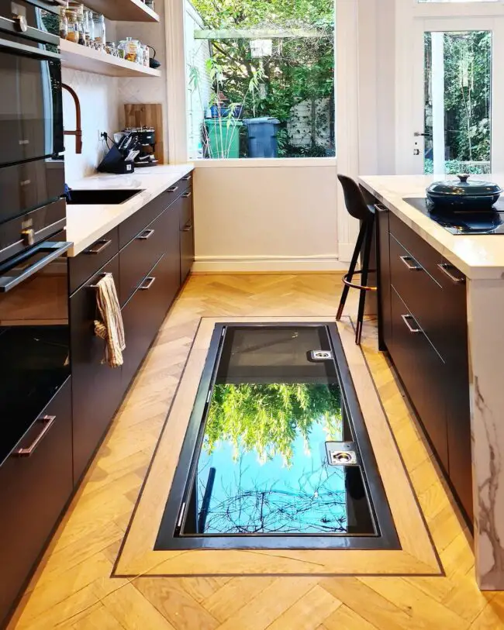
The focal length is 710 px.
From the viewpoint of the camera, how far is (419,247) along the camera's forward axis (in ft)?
8.45

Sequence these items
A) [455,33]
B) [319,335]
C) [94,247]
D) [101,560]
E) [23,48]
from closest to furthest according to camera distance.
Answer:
1. [23,48]
2. [101,560]
3. [94,247]
4. [319,335]
5. [455,33]

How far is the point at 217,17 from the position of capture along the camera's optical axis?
5.73 m

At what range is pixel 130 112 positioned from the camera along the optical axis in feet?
18.6

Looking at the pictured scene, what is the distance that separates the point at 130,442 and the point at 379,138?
3.79 metres

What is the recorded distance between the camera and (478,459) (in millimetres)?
1795

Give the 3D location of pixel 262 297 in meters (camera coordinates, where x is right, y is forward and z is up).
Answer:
(0.07, 5.09, 0.12)

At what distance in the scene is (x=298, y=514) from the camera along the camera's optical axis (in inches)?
88.0

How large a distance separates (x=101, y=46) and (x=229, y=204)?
220 centimetres

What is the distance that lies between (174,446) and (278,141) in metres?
3.69

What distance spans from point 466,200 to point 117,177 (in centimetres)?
248

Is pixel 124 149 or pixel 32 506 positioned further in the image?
pixel 124 149

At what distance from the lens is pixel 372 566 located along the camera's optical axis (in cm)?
194

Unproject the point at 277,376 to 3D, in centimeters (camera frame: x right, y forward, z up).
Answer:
(13, 353, -30)

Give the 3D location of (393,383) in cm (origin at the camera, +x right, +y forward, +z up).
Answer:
(67, 336, -32)

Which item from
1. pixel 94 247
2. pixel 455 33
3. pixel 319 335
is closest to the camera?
pixel 94 247

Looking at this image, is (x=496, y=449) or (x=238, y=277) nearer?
(x=496, y=449)

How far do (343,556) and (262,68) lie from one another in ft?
15.2

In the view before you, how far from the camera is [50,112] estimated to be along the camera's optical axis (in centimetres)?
191

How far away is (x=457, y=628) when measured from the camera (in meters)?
1.69

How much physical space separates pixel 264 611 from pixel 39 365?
33.2 inches

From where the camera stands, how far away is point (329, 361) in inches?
146
